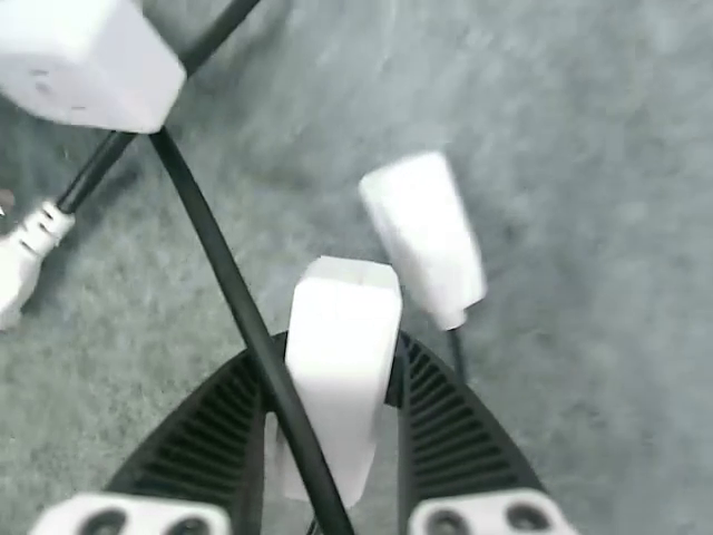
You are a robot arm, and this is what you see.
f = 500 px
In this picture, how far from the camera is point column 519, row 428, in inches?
7.7in

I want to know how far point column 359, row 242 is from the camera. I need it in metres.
0.174m

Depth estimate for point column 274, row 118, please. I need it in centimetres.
16.4cm

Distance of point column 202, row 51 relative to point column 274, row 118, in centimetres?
2.8cm

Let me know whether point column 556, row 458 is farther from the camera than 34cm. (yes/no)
no

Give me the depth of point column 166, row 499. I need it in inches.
3.0in

